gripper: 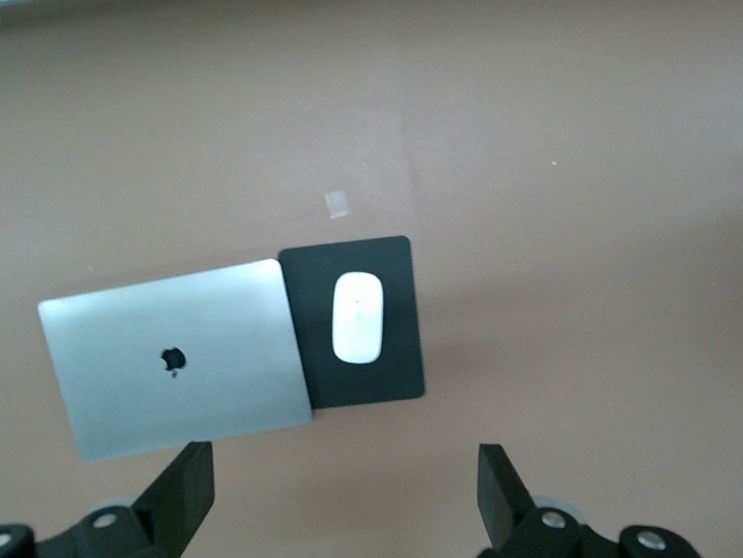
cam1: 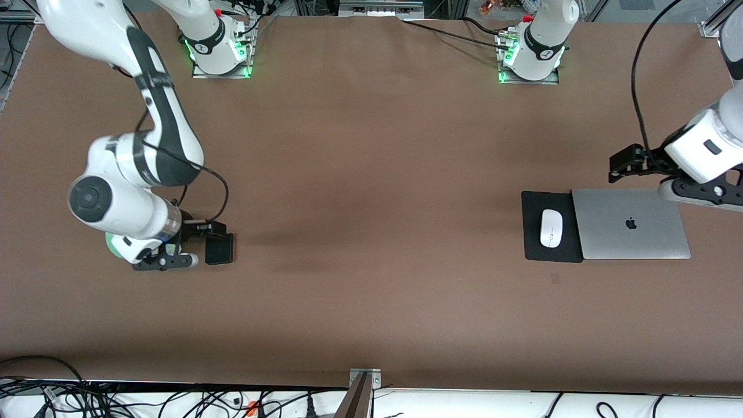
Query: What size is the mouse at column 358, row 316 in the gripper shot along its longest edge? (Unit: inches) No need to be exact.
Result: 4 in
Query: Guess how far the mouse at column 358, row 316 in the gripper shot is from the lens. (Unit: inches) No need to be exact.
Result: 22 in
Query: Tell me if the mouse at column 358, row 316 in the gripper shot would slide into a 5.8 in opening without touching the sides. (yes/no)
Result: Yes
